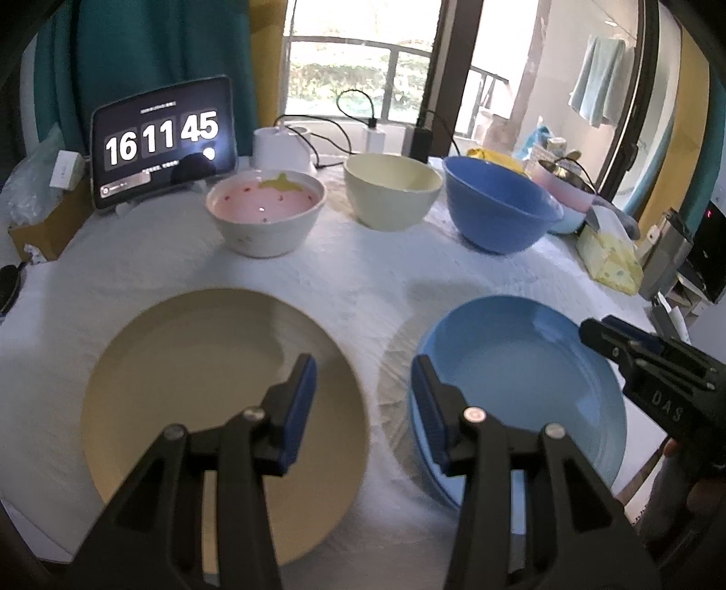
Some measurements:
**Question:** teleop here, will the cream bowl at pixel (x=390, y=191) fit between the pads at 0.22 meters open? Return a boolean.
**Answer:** true

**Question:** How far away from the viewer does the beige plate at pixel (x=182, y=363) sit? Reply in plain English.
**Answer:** That's 0.170 meters.

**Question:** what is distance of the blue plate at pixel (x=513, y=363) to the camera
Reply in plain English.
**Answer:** About 0.202 meters from the camera.

